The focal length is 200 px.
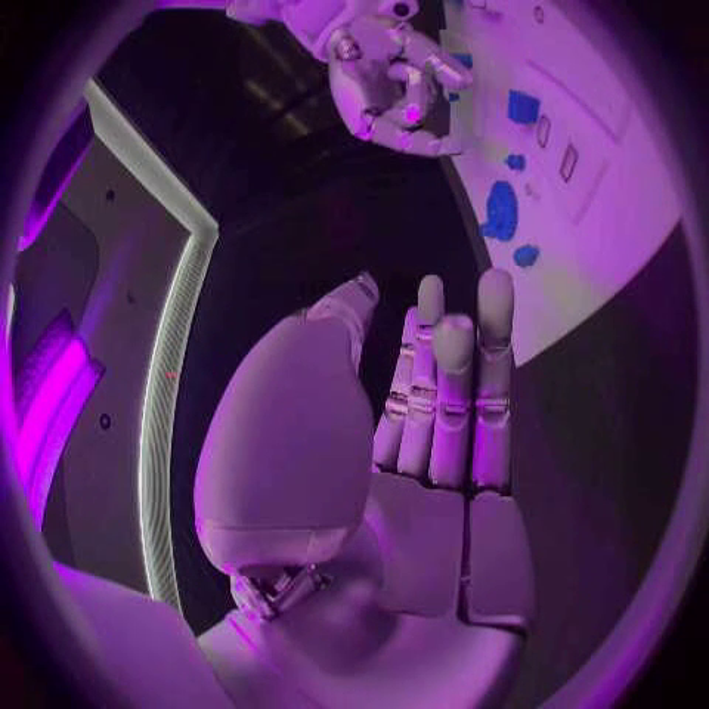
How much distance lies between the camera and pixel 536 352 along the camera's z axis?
17.6 centimetres

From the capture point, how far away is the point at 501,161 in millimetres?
158

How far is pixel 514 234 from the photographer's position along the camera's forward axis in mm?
177

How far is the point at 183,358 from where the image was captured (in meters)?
1.15

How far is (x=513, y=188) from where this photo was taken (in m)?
0.15

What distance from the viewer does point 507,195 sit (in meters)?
0.17

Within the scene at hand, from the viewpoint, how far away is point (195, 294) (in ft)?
4.12

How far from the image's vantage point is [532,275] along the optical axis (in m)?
0.16
